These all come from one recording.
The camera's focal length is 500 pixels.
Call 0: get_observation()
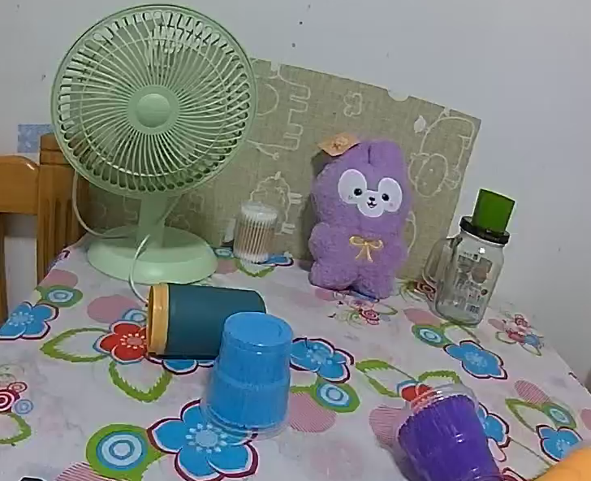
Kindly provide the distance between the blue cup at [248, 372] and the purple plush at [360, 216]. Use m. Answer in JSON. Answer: {"estimate_m": 0.362}
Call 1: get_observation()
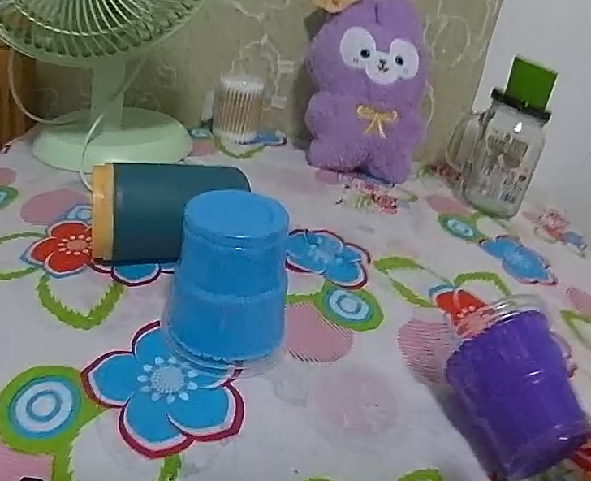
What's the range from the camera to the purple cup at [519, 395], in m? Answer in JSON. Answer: {"estimate_m": 0.225}
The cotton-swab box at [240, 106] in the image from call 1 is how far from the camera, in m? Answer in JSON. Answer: {"estimate_m": 0.576}
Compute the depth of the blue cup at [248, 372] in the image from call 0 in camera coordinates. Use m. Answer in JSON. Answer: {"estimate_m": 0.359}
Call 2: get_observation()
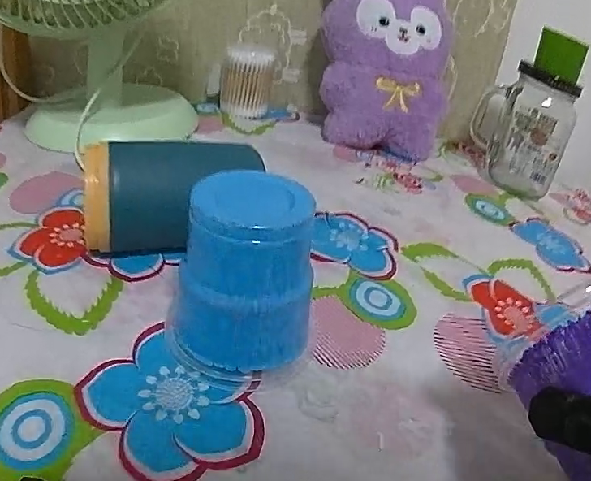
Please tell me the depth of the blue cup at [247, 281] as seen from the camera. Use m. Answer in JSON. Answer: {"estimate_m": 0.204}
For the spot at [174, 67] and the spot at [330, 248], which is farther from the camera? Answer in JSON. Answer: {"estimate": "spot at [174, 67]"}
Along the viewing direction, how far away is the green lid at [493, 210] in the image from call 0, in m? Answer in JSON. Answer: {"estimate_m": 0.642}
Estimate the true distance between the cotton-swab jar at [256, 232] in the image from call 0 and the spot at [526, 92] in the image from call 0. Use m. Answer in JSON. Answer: {"estimate_m": 0.492}
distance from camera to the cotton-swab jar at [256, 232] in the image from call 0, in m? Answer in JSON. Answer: {"estimate_m": 0.716}
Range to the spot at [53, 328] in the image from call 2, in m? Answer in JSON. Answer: {"estimate_m": 0.233}
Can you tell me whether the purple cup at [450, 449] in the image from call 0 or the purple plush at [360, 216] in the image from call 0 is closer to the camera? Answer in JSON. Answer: {"estimate": "purple cup"}
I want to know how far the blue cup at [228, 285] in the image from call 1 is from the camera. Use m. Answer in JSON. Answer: {"estimate_m": 0.244}
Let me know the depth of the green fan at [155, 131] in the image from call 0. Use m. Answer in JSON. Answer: {"estimate_m": 0.494}
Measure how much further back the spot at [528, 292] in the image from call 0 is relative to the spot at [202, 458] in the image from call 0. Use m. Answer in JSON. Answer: {"estimate_m": 0.509}
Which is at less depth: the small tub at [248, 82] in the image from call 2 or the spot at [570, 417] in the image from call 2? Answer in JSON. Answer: {"estimate": "spot at [570, 417] in the image from call 2"}
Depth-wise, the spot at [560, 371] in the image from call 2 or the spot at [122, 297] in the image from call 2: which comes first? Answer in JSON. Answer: {"estimate": "spot at [560, 371] in the image from call 2"}
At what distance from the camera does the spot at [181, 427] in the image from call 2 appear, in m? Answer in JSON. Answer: {"estimate_m": 0.199}
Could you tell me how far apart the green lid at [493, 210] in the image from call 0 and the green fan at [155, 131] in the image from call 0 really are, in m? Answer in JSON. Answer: {"estimate_m": 0.439}
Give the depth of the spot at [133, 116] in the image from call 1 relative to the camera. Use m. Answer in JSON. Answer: {"estimate_m": 0.548}
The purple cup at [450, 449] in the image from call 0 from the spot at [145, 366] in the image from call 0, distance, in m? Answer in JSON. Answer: {"estimate_m": 0.275}
